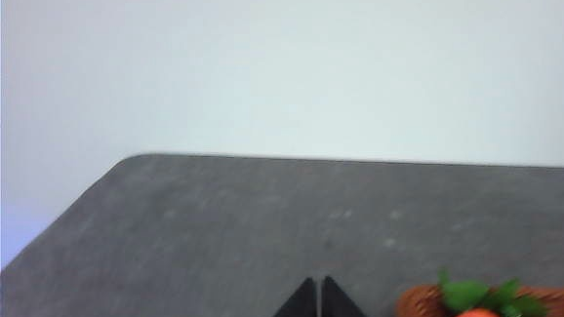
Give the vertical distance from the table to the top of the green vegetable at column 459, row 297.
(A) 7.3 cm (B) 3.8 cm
A

